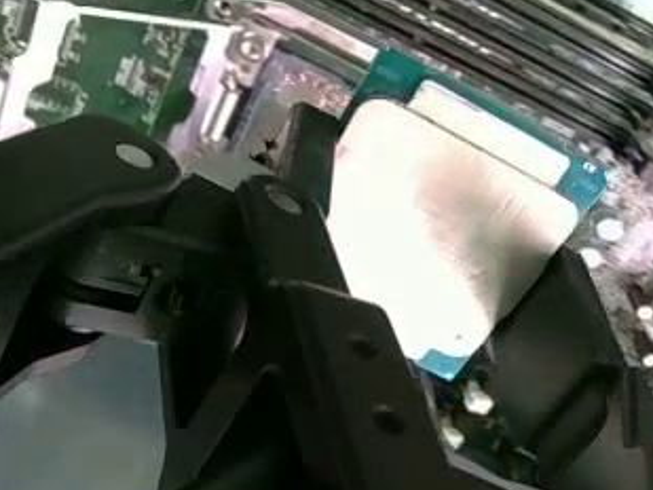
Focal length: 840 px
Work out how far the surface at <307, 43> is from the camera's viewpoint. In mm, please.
250 millimetres
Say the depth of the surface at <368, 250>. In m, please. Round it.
0.15 metres
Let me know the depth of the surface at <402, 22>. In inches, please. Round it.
10 inches
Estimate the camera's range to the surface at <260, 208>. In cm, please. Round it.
11 centimetres
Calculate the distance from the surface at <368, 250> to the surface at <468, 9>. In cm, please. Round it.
12 centimetres
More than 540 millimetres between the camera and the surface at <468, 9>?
No
